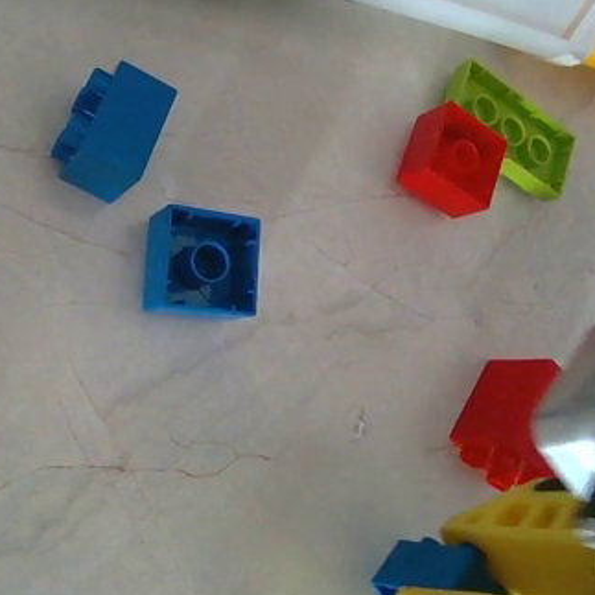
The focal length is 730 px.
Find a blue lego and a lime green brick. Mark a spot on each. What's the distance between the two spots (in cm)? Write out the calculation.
Blue lego: pixel (104, 148), depth ≈ 20.4 cm
Lime green brick: pixel (538, 139), depth ≈ 30.7 cm
Offset in the image plane ≈ 16.8 cm
Depth offset = 30.7 - 20.4 = 10.3 cm
Distance = sqrt(offset in the image plane^2 + depth offset^2) = sqrt(16.8^2 + 10.3^2) = 19.7 cm
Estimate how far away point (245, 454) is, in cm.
24.3
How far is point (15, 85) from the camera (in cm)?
22.7
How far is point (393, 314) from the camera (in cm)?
27.6
